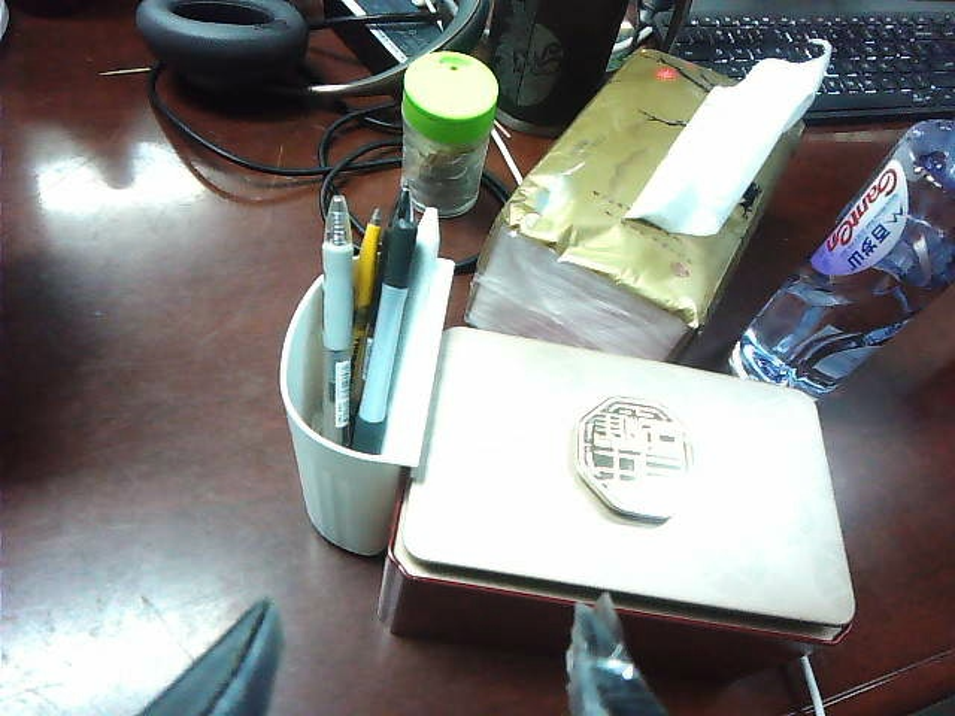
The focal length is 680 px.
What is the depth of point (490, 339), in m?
0.26
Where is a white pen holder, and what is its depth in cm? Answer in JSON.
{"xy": [349, 488], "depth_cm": 23.7}
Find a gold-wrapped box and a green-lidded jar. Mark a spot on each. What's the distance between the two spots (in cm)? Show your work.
Gold-wrapped box: at (575, 275), depth ≈ 30.4 cm
Green-lidded jar: at (449, 103), depth ≈ 35.4 cm
Gap across the image ≈ 11.2 cm
Depth gap = 35.4 − 30.4 = 5.0 cm
Total distance = √(gap across the image² + depth gap²) = √(11.2² + 5.0²) = 12.3 cm
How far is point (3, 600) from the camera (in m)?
0.27
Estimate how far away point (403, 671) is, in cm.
27.5
